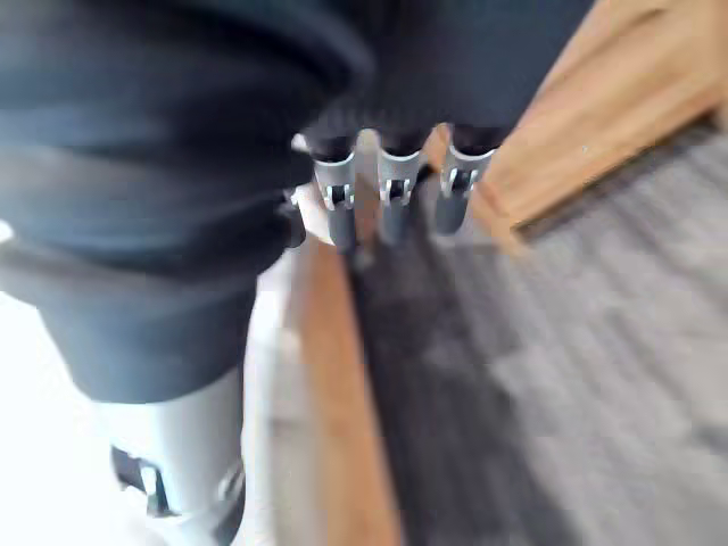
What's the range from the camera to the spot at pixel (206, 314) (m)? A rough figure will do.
0.06 m
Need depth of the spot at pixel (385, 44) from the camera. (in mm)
55 mm
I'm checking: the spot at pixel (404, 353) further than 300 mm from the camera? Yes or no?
yes
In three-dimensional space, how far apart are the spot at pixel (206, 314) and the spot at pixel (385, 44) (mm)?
52 mm
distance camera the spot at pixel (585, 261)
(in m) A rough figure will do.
0.69 m
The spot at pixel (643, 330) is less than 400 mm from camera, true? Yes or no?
no
